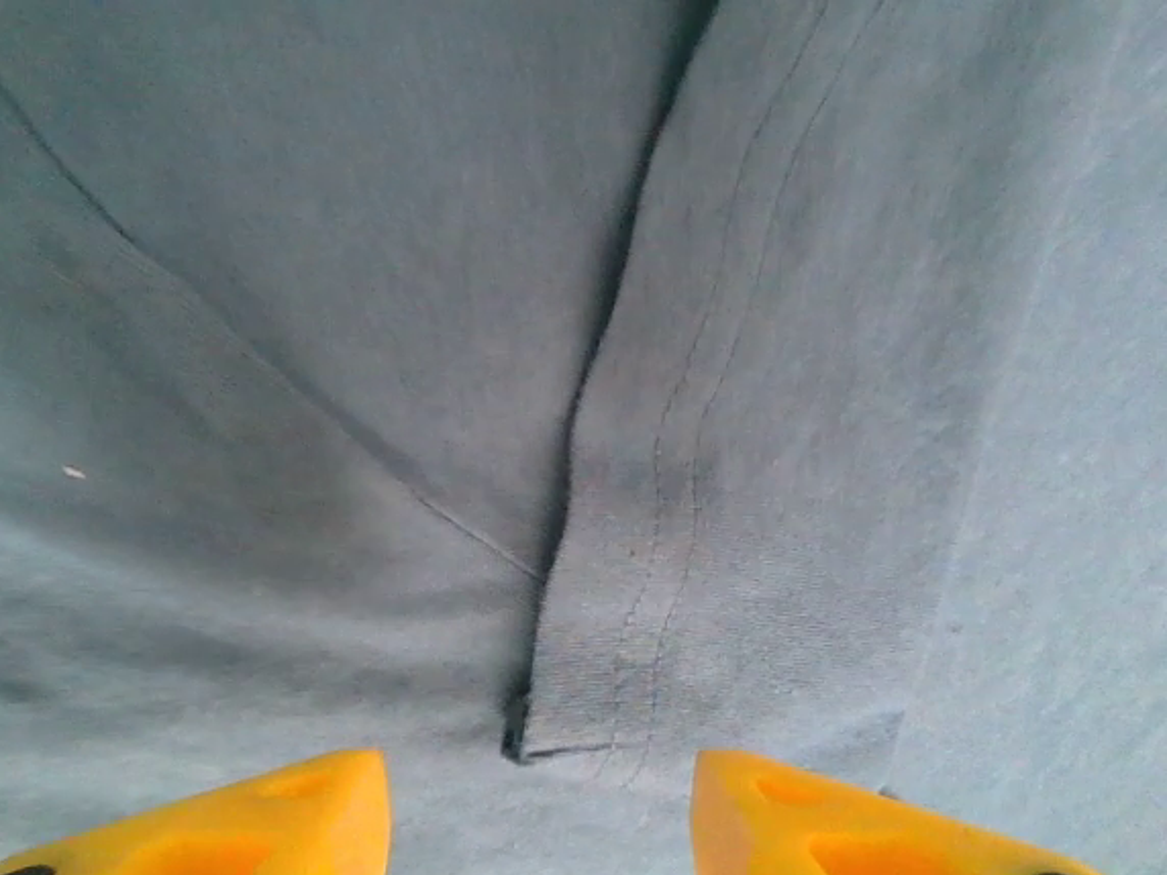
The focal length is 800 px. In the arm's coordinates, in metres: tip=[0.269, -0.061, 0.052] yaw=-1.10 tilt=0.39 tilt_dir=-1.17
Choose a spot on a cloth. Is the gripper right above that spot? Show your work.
Cloth: pixel (249, 290)
Going straight down, the gripper lands at: (440, 608)
Gap right in the image ≈ -0.021 m
Gap up in the image ≈ 0.052 m
Image right, in the arm's axes = (cos(yaw), sin(yaw)) = (cos(-1.10), sin(-1.10)) = (0.454, -0.891)
Image up, in the arm's axes = (-sin(yaw), cos(yaw)) = (0.891, 0.454)
Move = gap right × image right + gap up × image up = -0.021 × (0.454, -0.891) + 0.052 × (0.891, 0.454) = (0.037, 0.042) m
New position = tip + move = (0.269, -0.061) + (0.037, 0.042) = (0.306, -0.019) m
Length of the move = √(0.037² + 0.042²) = 0.056 m
Lined up (within 0.02 m)? 0.056 ≥ 0.02, so no
